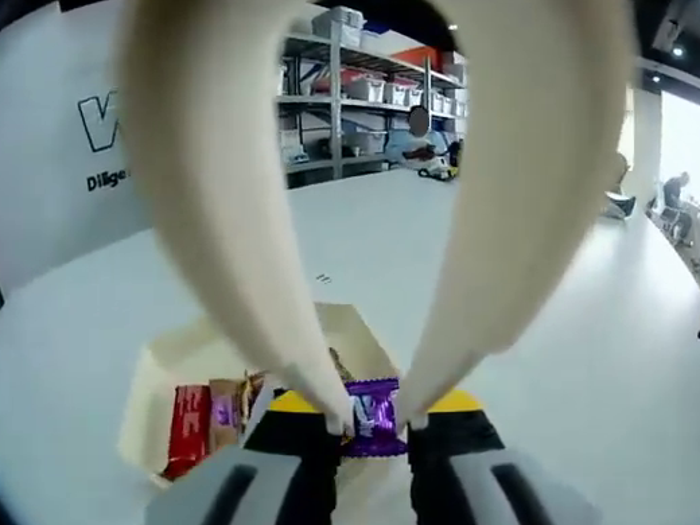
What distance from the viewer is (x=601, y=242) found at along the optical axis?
1.408ft

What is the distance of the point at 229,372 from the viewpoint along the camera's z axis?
206 mm

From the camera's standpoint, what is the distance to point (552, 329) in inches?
9.23

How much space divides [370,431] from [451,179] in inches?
40.85

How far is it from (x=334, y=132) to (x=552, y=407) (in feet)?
7.648

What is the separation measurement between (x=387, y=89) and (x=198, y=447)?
3.078m

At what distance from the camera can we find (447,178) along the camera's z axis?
0.973 meters

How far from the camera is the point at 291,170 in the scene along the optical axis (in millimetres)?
2063

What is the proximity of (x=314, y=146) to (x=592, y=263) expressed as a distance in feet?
8.999

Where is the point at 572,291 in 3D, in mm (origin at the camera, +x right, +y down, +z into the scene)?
(292, 39, 289)

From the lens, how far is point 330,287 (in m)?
0.341

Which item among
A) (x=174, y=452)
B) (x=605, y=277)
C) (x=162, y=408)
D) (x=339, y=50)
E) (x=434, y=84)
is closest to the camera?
(x=174, y=452)

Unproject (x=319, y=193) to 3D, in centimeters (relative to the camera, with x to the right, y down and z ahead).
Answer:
(-9.3, -20.7, 83.6)

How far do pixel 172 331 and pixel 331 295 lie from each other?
0.587ft

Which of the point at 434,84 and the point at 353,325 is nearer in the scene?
the point at 353,325

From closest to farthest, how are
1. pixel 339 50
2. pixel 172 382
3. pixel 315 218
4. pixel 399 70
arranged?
pixel 172 382, pixel 315 218, pixel 339 50, pixel 399 70

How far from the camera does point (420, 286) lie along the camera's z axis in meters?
0.333

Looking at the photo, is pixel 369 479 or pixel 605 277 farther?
pixel 605 277

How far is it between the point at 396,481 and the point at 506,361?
14.1 cm

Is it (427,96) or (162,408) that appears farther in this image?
(427,96)

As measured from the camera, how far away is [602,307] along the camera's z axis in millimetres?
248

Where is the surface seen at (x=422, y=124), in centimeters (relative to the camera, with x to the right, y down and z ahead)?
(58.9, -116.8, 214.7)

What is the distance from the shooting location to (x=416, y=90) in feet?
9.203
